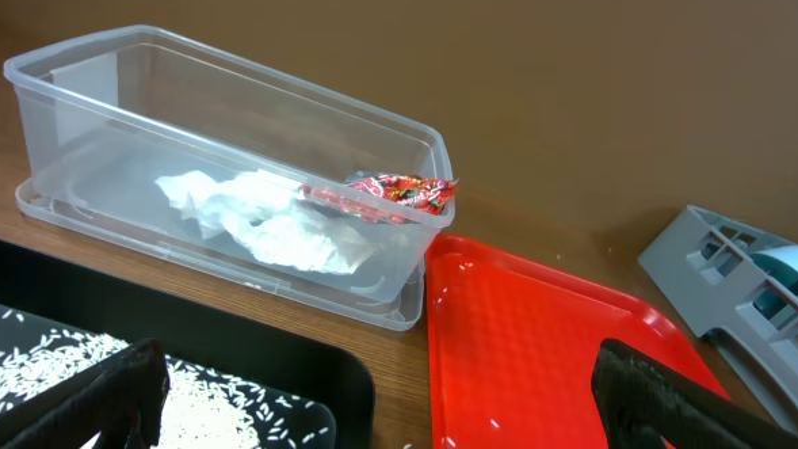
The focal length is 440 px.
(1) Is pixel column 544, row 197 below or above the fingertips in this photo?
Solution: above
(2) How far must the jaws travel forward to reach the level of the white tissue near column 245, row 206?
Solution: around 0.212m
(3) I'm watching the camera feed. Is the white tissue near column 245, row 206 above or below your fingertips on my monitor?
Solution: above
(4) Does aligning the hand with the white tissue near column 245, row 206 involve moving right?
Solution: no
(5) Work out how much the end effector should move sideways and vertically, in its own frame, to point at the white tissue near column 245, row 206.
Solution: 0.099m left, 0.067m down
